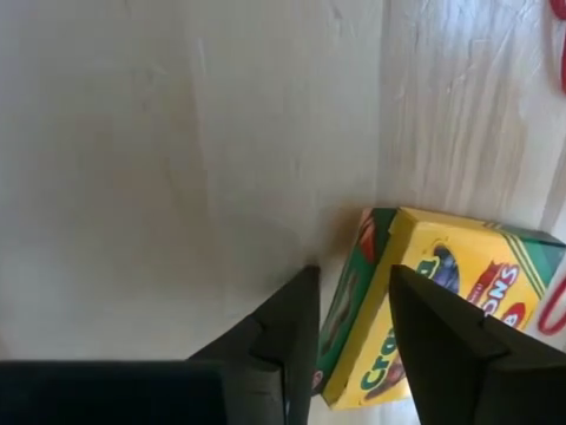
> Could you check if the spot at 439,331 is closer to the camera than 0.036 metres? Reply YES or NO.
NO
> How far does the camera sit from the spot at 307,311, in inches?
Close to 3 inches.
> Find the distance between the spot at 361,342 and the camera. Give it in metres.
Roughly 0.10 metres from the viewpoint.
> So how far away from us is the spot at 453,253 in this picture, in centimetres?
Estimated at 10 centimetres.
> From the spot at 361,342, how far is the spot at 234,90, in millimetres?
Around 73 millimetres.
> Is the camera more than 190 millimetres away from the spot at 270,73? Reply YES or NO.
NO
